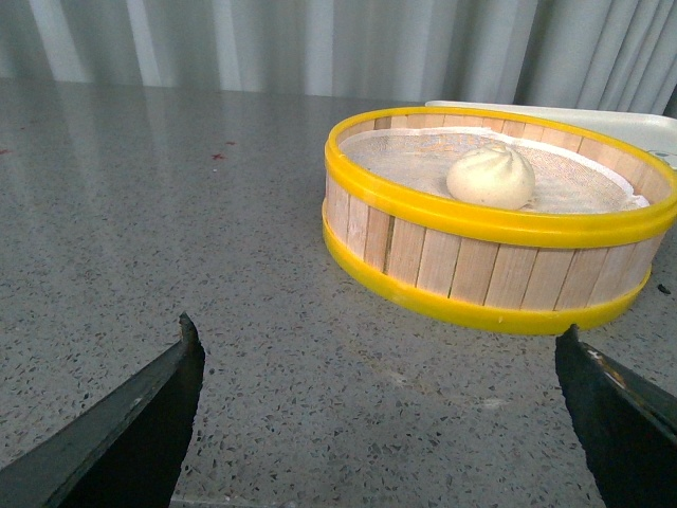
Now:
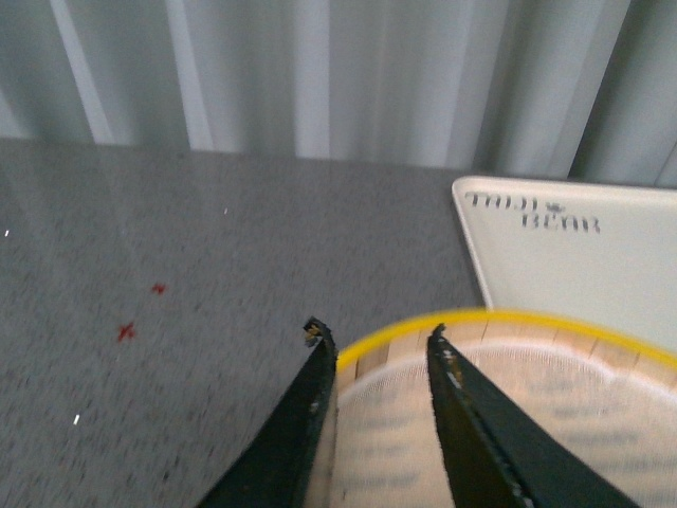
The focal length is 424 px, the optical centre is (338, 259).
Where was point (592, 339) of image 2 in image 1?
[501, 121]
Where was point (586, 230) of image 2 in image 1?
hidden
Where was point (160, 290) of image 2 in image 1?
[232, 143]
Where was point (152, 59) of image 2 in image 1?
[196, 17]
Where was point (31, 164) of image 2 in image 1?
[100, 96]
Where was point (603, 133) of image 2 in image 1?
[535, 74]
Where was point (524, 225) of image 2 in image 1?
hidden
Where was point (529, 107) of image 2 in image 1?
[480, 52]
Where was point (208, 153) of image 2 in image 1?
[236, 94]
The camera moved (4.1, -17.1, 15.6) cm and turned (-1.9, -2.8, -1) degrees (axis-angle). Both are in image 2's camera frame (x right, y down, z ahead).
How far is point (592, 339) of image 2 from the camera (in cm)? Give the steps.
Match in image 1: (501, 121)
Lens distortion: small
Without the rotation = (501, 121) rotated by (1.9, 2.8, 1) degrees = (530, 105)
Parallax in y = 105 - 339 = -234 px
Pixels from centre = 105 - 259 = -154 px
Depth = (focal length * move down - pixels from centre * move ahead) / parallax = (424 * (-17.1) - (-154) * 15.6) / (-234) = (-7250.4 - (-2402.4)) / (-234) = -4848 / (-234) = 20.7 cm
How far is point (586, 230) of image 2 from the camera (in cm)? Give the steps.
Match in image 1: hidden, so can't triangulate
Depth by eye ~ 43.2 cm
